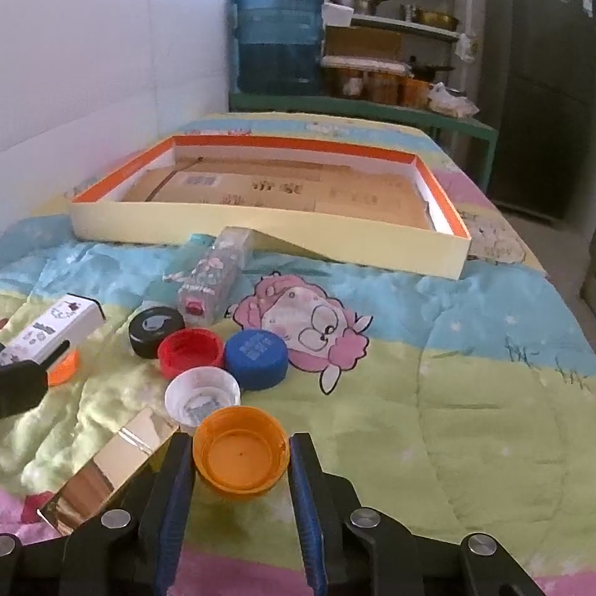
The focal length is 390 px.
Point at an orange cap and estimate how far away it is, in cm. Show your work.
Pixel: (238, 445)
Endpoints: (207, 416), (274, 483)
Span in the image = sqrt((274 - 207)**2 + (483 - 416)**2) = 95 px
Actual span ~ 3.0 cm
Depth = focal length * actual span / span in the image = 390 * 3.0 / 95 = 12.3 cm
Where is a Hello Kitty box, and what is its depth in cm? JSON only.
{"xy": [337, 201], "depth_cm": 32.2}
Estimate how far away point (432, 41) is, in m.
1.54
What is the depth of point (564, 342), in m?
0.19
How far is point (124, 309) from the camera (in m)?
0.22
